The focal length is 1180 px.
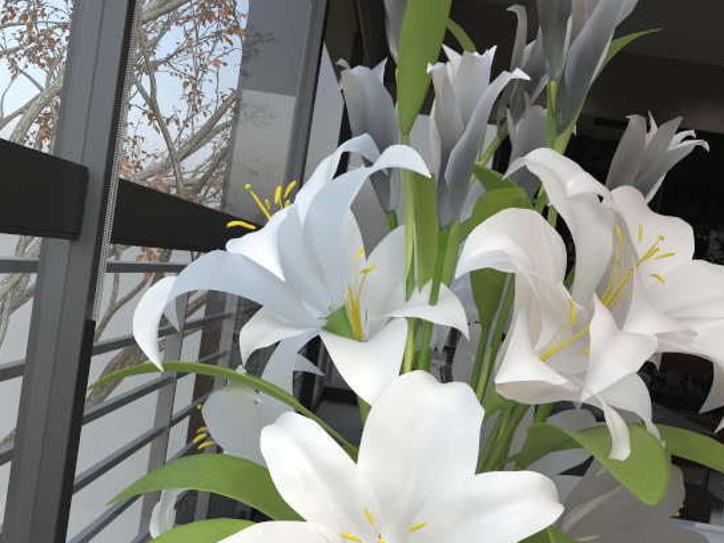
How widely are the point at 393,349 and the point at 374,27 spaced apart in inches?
139

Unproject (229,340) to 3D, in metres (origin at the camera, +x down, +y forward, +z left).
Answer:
(0.28, 4.75, 0.54)

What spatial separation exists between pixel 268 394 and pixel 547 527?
20 cm

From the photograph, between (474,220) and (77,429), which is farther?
(77,429)

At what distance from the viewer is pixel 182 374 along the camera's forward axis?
3782 mm

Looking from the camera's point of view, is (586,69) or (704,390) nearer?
(586,69)

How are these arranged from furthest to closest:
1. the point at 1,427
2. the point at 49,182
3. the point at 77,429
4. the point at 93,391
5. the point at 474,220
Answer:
the point at 93,391 → the point at 1,427 → the point at 77,429 → the point at 49,182 → the point at 474,220

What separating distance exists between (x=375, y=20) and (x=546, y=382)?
11.7ft

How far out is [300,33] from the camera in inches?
223

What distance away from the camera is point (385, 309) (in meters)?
0.81

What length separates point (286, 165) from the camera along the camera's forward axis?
5728mm

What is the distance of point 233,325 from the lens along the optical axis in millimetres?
4786

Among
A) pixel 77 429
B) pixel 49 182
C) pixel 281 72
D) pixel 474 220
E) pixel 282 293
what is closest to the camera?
pixel 282 293

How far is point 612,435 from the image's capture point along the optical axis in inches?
26.4

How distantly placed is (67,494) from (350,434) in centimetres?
266

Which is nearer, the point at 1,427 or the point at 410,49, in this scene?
the point at 410,49

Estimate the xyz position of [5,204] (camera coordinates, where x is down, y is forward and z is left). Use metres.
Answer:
(-0.07, 1.20, 0.36)

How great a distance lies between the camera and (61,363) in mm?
1491

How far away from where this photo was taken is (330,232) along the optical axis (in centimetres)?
74

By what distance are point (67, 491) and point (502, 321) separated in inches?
34.4

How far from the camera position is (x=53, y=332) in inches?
115

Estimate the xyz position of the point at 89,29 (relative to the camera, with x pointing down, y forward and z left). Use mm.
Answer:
(-659, 3242, 745)

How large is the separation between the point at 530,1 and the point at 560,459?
11.1 ft
